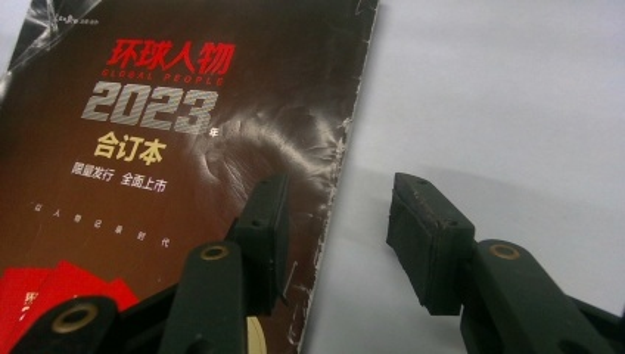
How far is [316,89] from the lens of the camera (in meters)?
0.138

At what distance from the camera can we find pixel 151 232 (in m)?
0.134

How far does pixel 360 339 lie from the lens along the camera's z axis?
0.107 m

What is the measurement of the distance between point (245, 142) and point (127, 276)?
7.3 cm

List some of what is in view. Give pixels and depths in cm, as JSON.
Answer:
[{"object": "cover", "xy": [183, 148], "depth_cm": 14.4}]

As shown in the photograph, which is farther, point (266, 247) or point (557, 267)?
point (557, 267)

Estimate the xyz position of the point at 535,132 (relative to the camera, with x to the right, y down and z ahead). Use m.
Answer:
(0.079, -0.016, 0.113)

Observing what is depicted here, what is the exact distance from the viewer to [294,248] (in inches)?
4.61

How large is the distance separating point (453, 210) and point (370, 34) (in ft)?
0.314

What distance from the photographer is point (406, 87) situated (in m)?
0.130

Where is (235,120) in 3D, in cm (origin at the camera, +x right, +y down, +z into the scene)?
(-3.4, -2.5, 14.2)

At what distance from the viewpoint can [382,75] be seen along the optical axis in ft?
0.442

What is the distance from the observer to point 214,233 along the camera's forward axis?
0.127m

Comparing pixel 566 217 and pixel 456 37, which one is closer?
pixel 566 217

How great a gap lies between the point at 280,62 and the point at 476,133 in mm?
88

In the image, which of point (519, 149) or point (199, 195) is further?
point (199, 195)

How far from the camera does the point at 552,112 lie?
0.373 ft

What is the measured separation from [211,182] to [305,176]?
41 millimetres
